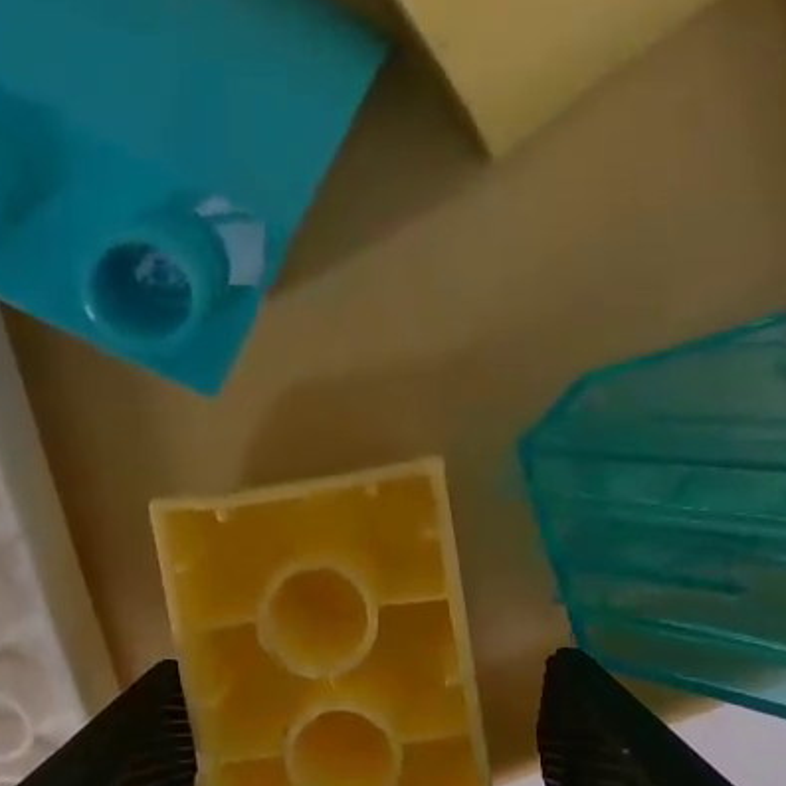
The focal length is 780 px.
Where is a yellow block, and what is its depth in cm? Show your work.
Position in the image: (335, 680)
Opposite edges: (191, 714), (471, 670)
Size in the image = sqrt((471 - 191)^2 + (714 - 670)^2) = 283 px
True size: about 3.0 cm
Distance from the camera = focal length * true size / size in the image = 780 * 3.0 / 283 = 8.3 cm
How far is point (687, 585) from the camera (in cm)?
9.0
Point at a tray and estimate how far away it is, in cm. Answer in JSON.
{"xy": [509, 284], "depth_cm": 8.9}
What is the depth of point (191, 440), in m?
0.10
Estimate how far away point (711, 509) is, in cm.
8.2
